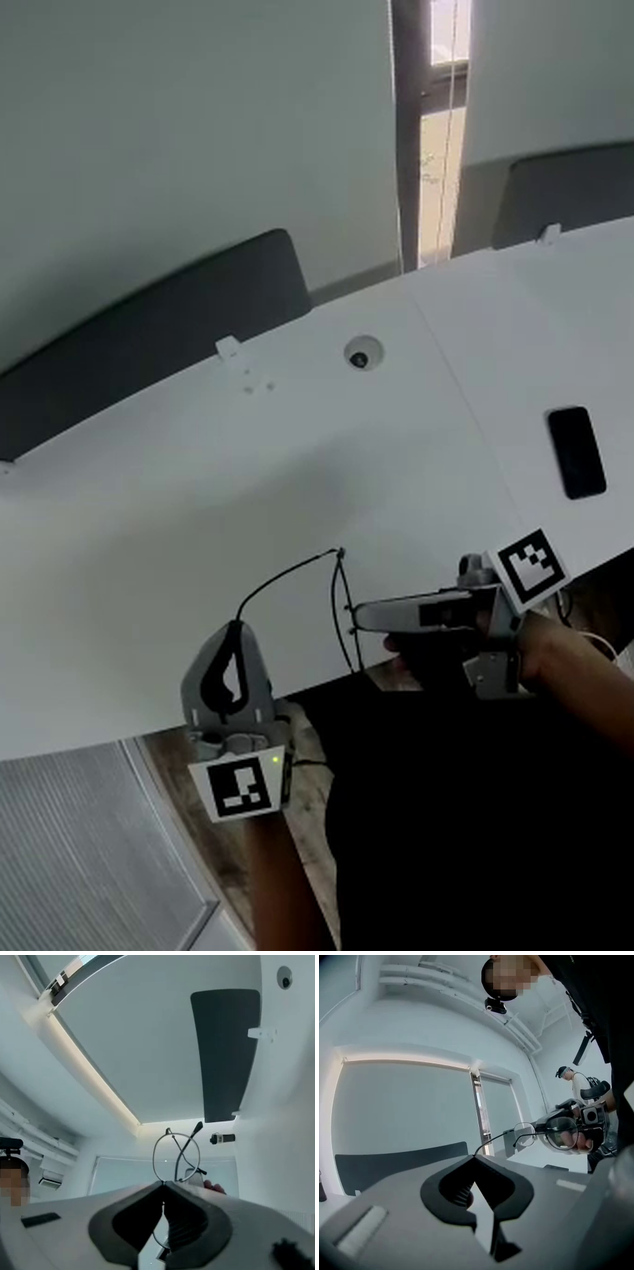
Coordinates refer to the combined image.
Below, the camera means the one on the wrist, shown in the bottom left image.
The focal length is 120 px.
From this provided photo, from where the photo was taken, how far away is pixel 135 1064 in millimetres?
715

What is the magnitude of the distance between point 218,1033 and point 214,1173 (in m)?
1.025

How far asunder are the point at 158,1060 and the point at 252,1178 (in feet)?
2.849

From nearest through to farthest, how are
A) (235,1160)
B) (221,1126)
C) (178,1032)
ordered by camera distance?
(178,1032) < (235,1160) < (221,1126)

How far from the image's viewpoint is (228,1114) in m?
0.759

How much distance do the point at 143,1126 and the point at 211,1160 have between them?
2.741 ft

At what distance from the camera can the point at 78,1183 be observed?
126.9 centimetres

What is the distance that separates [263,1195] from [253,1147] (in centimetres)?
25.3

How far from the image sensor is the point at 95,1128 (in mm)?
1296

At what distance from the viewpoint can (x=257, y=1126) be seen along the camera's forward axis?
0.449 metres

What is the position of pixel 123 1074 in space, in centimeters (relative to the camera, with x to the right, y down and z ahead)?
(-23.9, -26.7, 79.3)

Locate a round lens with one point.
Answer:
(176, 1155)

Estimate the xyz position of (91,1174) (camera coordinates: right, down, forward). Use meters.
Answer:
(-0.853, 0.777, 1.275)

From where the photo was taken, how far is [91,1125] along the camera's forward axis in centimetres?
124.8

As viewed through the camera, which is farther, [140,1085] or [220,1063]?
[140,1085]

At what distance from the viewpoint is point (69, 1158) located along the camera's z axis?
1.408m

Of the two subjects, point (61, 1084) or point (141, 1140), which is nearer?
point (61, 1084)

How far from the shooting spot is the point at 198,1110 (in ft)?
3.328
